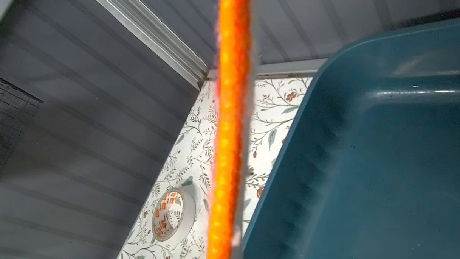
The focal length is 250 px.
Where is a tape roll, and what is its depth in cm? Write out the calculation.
Pixel: (174, 204)
Endpoints: (173, 188), (173, 238)
Span in the image = 238 - 188 = 50 px
Actual span ≈ 8.8 cm
Depth = focal length · actual span / span in the image = 250 · 8.8 / 50 = 44.0 cm
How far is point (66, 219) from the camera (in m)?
0.546
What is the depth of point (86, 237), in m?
0.578
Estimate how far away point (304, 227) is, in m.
0.277
